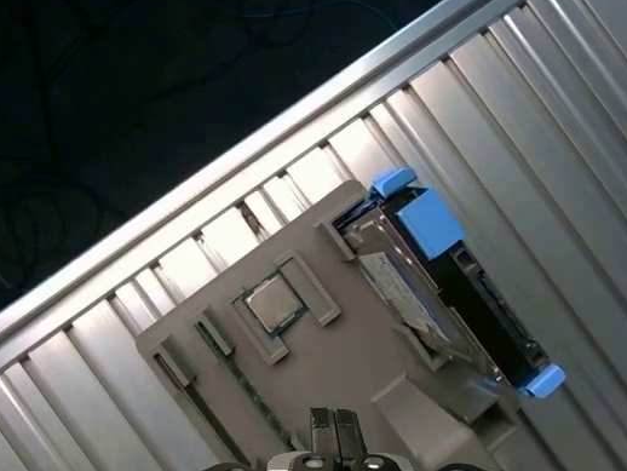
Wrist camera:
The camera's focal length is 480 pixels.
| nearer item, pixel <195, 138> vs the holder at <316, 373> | the holder at <316, 373> |
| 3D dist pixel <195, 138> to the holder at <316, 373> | 925 mm |
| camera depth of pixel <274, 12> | 1203 mm |
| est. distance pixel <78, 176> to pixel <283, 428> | 1004 mm |
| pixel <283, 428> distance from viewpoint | 348 mm |
